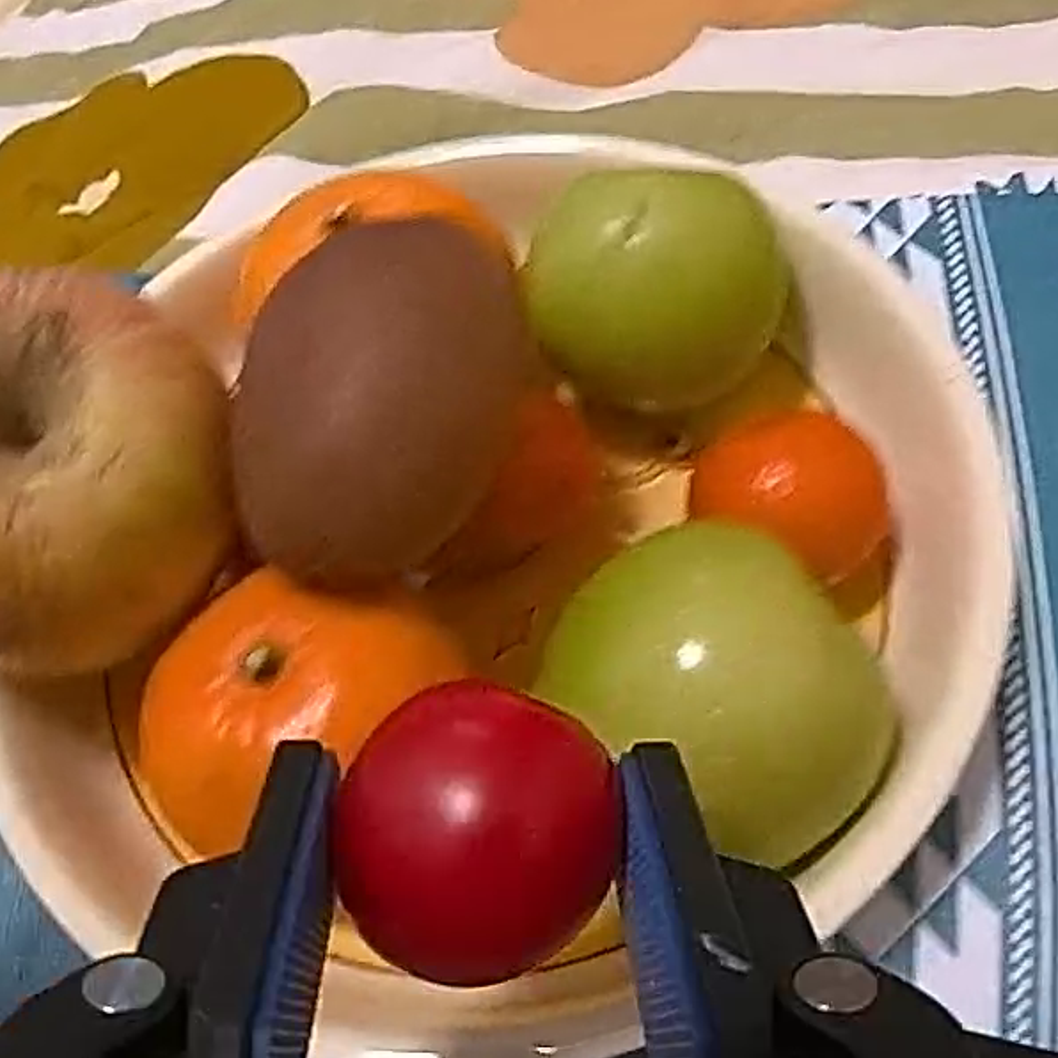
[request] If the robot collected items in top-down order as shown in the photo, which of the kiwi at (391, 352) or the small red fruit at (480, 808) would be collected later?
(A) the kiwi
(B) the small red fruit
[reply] (B)
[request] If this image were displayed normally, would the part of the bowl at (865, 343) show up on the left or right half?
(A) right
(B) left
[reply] (A)
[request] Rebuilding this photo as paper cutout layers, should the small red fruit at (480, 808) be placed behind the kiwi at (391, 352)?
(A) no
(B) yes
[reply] (A)
